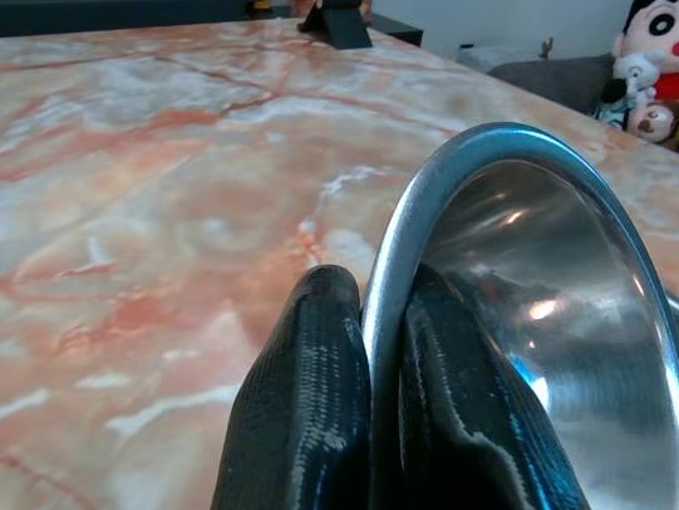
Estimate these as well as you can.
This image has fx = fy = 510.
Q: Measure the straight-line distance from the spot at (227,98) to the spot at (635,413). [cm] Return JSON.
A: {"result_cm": 47.8}
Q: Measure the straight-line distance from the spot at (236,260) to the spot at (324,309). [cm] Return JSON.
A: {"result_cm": 24.8}
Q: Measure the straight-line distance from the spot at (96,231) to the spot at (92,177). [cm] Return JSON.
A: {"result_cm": 7.7}
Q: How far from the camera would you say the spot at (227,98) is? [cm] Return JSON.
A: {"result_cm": 52.9}
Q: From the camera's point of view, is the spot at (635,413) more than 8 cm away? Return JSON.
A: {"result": true}
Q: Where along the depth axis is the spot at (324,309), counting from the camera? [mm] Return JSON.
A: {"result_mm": 73}
